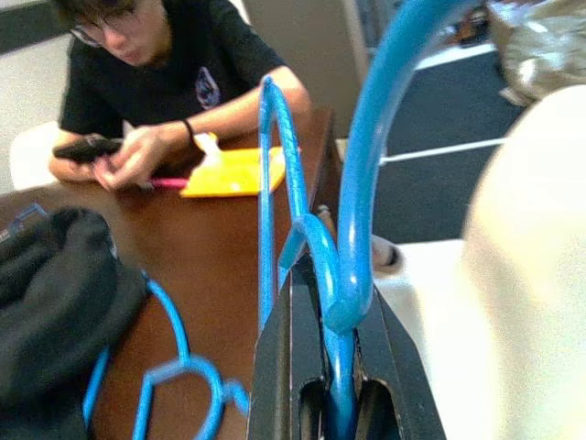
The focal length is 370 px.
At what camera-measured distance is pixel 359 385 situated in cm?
6.6

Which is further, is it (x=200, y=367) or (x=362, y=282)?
(x=200, y=367)

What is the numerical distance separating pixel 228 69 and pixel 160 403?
65.3 cm

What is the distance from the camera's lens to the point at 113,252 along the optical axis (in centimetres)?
40.7

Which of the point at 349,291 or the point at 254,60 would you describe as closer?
the point at 349,291

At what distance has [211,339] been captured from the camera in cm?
27.9

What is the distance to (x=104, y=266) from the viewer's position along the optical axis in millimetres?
358

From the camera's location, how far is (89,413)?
0.855 feet

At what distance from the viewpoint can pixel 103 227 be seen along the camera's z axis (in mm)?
403

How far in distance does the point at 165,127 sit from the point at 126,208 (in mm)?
140

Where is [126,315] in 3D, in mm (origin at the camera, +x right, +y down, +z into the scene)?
(-144, 89, 325)

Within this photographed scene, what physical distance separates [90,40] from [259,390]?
76.7cm

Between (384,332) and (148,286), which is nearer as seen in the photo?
(384,332)

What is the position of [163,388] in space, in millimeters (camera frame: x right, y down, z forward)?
(-88, 120, 256)

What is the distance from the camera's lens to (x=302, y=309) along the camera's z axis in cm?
7.8

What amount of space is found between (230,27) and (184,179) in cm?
32.4

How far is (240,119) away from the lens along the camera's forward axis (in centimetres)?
61.9
